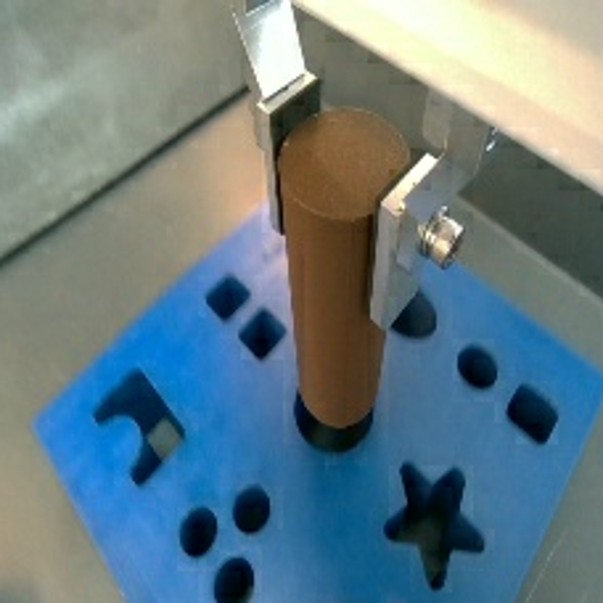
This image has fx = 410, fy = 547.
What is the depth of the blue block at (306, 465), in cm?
20.8
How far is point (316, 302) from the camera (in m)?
0.135
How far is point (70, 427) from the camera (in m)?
0.224
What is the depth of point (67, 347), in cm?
30.8
